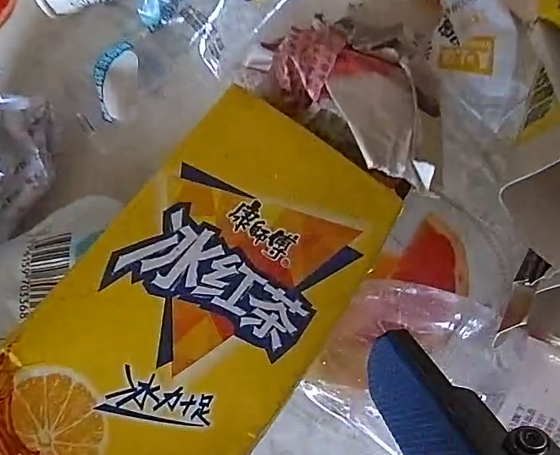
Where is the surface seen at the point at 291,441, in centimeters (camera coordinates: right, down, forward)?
(0.7, 7.3, 16.7)

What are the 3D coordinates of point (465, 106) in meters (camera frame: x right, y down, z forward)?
(0.069, -0.041, 0.178)

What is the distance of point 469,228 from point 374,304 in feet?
0.140

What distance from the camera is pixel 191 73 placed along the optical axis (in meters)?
0.195

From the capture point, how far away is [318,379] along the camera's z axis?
168mm

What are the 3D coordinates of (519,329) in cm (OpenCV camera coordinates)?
(8.5, 3.6, 16.6)

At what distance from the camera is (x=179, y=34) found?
198mm

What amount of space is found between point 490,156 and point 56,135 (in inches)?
6.65

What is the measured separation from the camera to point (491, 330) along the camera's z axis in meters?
0.167

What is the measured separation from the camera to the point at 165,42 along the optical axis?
0.650 feet

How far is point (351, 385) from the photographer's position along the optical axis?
16.6cm

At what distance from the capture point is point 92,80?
0.646ft

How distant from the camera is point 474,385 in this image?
0.165m

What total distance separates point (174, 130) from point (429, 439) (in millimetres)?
143

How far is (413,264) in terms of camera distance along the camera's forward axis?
172 millimetres

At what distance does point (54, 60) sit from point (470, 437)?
209 millimetres
